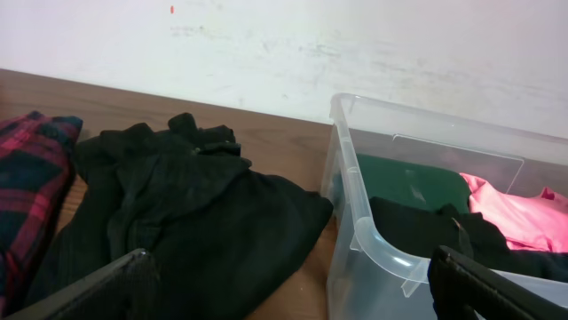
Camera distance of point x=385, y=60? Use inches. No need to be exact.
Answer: Roughly 22 inches from the viewpoint.
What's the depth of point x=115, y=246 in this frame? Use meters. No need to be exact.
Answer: Estimated at 0.22 meters.
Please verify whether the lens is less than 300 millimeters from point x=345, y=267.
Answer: yes
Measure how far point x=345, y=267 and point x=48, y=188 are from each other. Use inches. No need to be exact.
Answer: Best guess: 12 inches.
